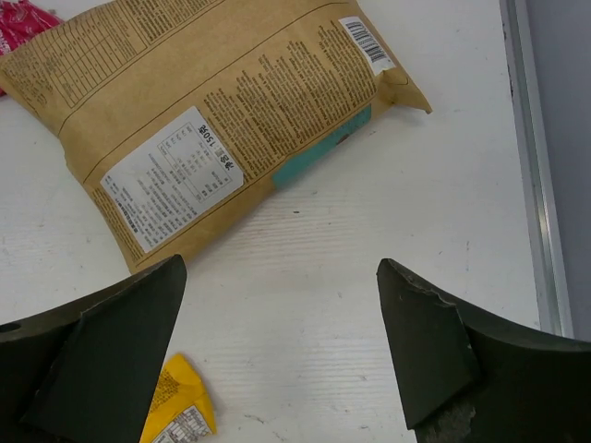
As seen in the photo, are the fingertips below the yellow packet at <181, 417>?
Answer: no
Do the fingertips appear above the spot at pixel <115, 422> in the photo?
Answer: yes
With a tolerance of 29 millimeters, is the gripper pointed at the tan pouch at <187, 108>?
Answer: no
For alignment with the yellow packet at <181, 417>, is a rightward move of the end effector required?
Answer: no
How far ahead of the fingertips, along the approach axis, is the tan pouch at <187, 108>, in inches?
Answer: around 4.9 inches
